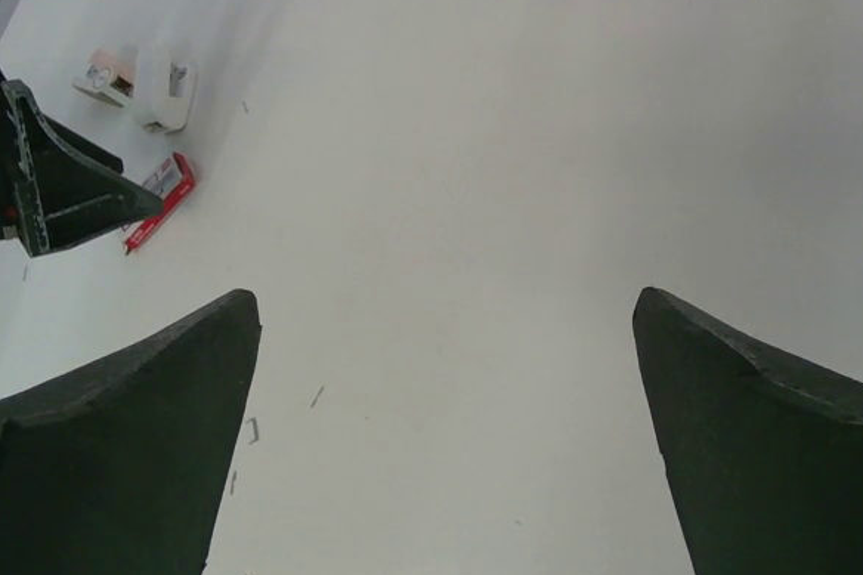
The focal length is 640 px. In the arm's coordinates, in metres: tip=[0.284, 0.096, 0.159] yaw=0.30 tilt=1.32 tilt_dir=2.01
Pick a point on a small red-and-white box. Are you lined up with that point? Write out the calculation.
Small red-and-white box: at (172, 182)
Going straight down, the gripper lands at: (615, 386)
Gap right in the image ≈ -0.300 m
Gap up in the image ≈ 0.165 m
Image right, in the arm's axes = (cos(yaw), sin(yaw)) = (cos(0.30), sin(0.30)) = (0.955, 0.296)
Image up, in the arm's axes = (-sin(yaw), cos(yaw)) = (-0.296, 0.955)
Move = gap right × image right + gap up × image up = -0.300 × (0.955, 0.296) + 0.165 × (-0.296, 0.955) = (-0.335, 0.069) m
Goal = tip + move = (0.284, 0.096) + (-0.335, 0.069) = (-0.051, 0.165) m
Length of the move = √((-0.335)² + 0.069²) = 0.342 m
Lined up (within 0.02 m)? 0.342 ≥ 0.02, so no
